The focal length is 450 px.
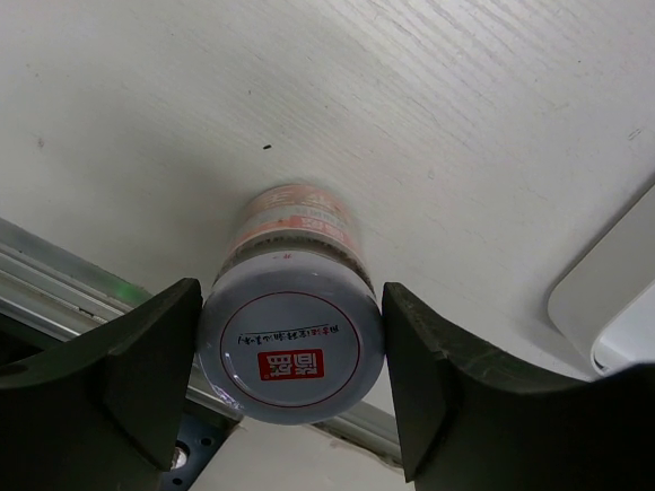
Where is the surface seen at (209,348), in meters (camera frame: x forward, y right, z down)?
(0.136, -0.037, 0.032)

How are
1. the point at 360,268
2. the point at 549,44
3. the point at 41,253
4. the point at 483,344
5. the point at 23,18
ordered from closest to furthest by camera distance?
the point at 483,344, the point at 360,268, the point at 23,18, the point at 549,44, the point at 41,253

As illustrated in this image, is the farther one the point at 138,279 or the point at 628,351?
the point at 628,351

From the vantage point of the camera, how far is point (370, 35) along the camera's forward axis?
19.3 centimetres

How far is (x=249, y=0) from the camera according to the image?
0.184m

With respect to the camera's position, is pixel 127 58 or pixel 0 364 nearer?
pixel 127 58

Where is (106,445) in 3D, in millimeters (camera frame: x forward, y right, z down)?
(80, -41, 37)

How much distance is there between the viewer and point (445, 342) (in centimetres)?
9.2

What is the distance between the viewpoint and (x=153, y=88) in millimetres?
194

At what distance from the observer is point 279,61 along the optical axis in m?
0.194

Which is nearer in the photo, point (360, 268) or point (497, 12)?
point (360, 268)

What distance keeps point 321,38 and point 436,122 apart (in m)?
0.066

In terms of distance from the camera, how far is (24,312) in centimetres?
23.2

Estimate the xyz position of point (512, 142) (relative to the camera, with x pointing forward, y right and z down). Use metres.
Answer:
(0.217, 0.089, -0.050)

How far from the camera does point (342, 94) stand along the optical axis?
0.663 feet

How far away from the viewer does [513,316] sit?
25.7 cm

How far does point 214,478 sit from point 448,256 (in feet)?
0.677

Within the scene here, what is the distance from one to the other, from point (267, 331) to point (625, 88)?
0.662 ft

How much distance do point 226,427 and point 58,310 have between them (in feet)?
0.394

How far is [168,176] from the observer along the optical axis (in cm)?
21.0

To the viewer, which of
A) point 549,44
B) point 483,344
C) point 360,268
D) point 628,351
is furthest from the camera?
point 628,351

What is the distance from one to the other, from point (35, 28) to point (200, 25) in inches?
2.77

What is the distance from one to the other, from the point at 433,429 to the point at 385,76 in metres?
0.160
